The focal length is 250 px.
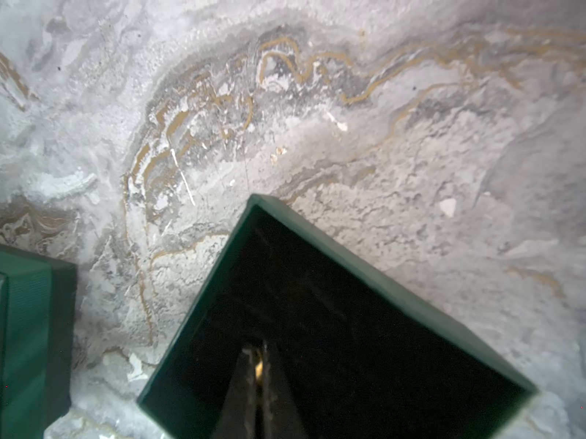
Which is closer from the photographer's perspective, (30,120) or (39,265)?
(39,265)

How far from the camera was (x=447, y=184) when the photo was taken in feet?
0.322

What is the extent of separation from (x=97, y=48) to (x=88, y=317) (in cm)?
13.3

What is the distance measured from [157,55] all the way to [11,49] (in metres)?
0.101

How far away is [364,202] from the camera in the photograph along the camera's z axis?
0.102 metres

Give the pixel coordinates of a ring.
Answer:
[259, 367]

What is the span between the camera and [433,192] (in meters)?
0.099

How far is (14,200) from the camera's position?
4.89 inches

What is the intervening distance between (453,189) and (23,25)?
232mm

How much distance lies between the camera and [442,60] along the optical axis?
3.80 inches

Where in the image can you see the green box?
[400, 294]

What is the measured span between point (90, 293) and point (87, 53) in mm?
119

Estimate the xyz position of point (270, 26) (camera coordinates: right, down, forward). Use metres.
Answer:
(-0.010, -0.076, 0.103)

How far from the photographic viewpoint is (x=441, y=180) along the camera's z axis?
0.322 feet

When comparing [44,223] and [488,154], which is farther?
[44,223]

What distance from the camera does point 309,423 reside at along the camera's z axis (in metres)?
0.090

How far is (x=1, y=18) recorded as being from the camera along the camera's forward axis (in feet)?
0.396

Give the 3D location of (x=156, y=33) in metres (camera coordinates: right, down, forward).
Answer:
(-0.066, -0.083, 0.109)
